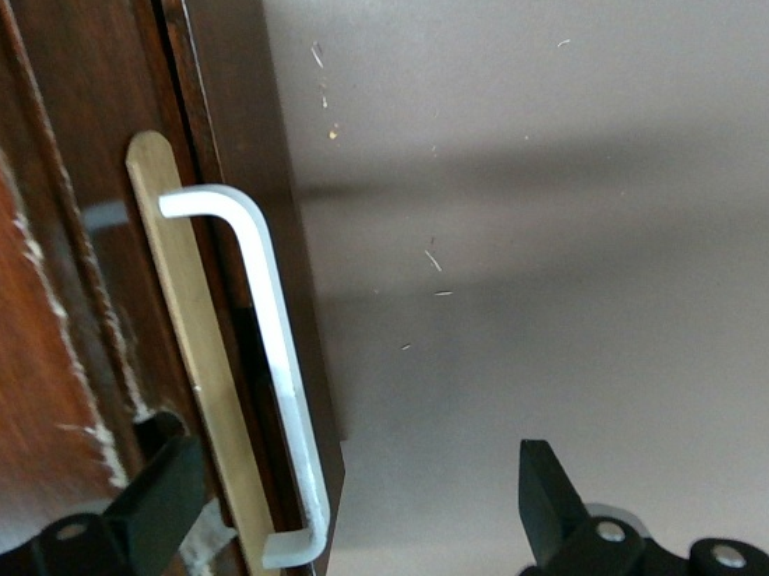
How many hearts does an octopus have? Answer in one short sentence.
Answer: An octopus has three hearts.
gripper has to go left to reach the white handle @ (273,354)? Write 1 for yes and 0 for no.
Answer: 1
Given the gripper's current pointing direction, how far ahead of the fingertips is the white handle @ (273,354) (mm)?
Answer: 30 millimetres
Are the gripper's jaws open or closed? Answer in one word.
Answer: Open
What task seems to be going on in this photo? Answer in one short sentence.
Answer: The gripper seems to be reaching for a handle to pull or push a wooden door.
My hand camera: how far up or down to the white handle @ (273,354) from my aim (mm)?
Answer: up by 22 millimetres
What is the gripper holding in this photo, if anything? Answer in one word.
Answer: Nothing
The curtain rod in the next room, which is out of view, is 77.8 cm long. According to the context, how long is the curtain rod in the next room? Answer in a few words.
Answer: 77.8 cm
